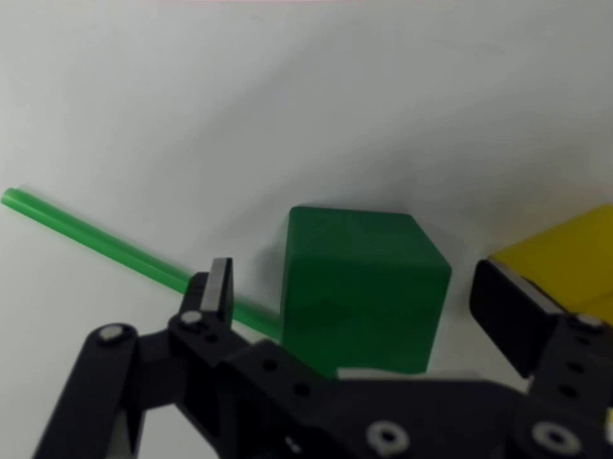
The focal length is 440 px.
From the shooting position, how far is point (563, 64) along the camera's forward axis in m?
0.162

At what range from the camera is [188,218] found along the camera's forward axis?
7.03 inches

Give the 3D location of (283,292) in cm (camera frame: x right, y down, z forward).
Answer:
(-0.9, 2.5, 17.2)

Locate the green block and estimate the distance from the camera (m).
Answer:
(366, 286), 0.148 m

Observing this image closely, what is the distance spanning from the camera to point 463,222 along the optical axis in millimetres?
183

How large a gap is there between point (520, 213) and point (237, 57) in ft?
0.413

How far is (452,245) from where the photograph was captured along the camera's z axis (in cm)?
18.7

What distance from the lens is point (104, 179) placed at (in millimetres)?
171

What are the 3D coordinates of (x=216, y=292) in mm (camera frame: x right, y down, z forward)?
(-27, 19, 130)

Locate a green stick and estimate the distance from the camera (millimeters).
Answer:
(97, 246), 178 millimeters

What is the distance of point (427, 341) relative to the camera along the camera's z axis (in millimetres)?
157

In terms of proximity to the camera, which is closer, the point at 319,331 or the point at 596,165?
the point at 319,331

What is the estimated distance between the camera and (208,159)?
17.0cm

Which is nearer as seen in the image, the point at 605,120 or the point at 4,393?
the point at 605,120

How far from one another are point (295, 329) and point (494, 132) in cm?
10.4

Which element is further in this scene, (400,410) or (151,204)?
(151,204)

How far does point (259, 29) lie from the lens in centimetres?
15.3

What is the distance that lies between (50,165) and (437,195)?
0.511 feet

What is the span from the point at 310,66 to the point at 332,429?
0.126 metres
